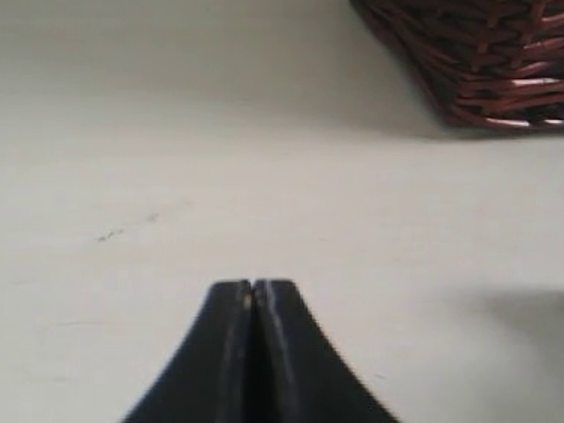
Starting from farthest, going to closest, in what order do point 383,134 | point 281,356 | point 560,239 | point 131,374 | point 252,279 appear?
1. point 383,134
2. point 560,239
3. point 252,279
4. point 131,374
5. point 281,356

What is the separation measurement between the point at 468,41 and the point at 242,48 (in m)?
0.17

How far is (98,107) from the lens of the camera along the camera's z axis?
45.2cm

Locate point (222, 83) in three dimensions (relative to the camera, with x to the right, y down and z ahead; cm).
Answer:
(-3.9, -8.6, 48.6)

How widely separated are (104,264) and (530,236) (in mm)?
217

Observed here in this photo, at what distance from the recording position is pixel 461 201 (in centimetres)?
41.1

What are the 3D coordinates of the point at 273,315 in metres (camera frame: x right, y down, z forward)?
(-0.001, 0.014, 0.103)

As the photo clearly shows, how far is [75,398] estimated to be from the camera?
298mm

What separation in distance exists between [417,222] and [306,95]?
0.13 m

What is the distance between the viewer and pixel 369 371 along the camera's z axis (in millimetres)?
321

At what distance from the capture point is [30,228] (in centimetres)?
36.6

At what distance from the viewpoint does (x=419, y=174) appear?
427 millimetres

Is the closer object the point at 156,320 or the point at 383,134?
the point at 156,320

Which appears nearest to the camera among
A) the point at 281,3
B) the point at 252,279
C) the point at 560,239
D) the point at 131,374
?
the point at 131,374

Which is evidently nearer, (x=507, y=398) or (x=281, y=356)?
(x=281, y=356)

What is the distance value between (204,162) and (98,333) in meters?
0.13

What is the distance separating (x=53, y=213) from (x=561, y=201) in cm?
27.4

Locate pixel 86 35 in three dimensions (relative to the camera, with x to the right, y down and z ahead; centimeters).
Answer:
(-14.2, -12.8, 52.2)

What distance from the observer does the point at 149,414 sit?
0.08 m

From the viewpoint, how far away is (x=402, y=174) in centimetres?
42.6

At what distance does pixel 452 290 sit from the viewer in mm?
360

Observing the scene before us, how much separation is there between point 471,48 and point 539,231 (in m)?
0.11

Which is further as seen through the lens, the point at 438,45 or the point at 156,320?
the point at 438,45
